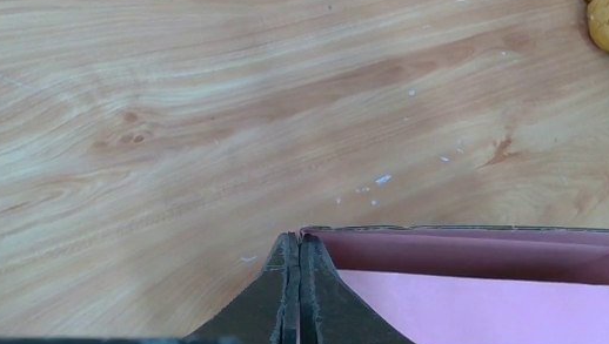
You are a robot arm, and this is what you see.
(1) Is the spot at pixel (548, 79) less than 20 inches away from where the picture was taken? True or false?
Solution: True.
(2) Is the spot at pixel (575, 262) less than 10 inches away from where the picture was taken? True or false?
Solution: True.
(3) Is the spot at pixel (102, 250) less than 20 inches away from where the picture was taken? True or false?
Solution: True.
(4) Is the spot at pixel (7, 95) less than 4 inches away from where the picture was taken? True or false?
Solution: False.
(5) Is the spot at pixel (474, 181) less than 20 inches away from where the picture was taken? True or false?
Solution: True.
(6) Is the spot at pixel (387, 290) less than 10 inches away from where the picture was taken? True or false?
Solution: True.
